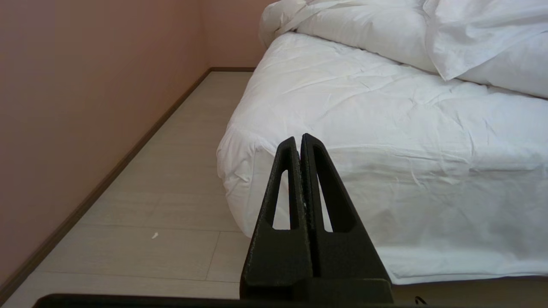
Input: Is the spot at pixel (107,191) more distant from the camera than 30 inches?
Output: yes
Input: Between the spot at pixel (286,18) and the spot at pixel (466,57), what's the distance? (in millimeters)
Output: around 760 millimeters
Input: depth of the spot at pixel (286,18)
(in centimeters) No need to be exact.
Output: around 113 centimeters
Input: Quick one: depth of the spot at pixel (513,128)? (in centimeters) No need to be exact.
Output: around 46 centimeters
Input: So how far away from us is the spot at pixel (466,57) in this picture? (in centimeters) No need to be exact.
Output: around 56 centimeters
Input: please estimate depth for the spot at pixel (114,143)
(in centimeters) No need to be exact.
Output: around 129 centimeters
